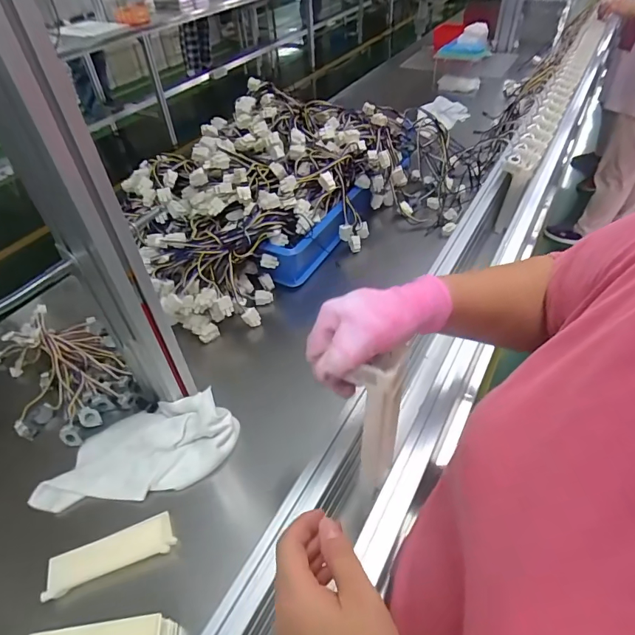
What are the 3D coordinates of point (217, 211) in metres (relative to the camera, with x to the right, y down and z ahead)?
(-0.175, -0.186, 0.743)

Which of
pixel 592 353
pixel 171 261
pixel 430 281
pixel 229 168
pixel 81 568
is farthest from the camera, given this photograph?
pixel 229 168

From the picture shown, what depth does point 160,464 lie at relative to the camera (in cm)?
55.1

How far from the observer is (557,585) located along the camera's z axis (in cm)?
19.1

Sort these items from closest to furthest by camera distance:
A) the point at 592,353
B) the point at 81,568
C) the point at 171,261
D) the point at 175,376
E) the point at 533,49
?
the point at 592,353 → the point at 81,568 → the point at 175,376 → the point at 171,261 → the point at 533,49

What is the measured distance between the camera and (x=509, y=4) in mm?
1671

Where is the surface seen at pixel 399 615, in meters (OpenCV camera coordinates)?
(0.060, 0.215, 0.307)

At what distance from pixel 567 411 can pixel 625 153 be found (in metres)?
1.970

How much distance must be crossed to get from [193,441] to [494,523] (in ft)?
1.397

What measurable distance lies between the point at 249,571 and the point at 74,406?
398mm

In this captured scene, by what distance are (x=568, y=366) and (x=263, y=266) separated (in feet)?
1.941

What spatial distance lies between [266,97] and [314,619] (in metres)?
0.936

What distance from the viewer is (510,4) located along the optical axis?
1.677m

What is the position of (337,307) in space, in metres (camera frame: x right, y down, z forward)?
(0.016, -0.008, 0.358)

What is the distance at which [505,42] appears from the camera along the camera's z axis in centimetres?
172.8

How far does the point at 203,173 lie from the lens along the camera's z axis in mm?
773

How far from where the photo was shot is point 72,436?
1.940 ft

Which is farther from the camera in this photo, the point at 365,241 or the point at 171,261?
the point at 365,241

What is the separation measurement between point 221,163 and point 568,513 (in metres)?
0.731

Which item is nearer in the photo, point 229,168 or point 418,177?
point 229,168

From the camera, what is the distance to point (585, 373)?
23.9 centimetres

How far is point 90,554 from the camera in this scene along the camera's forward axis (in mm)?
478
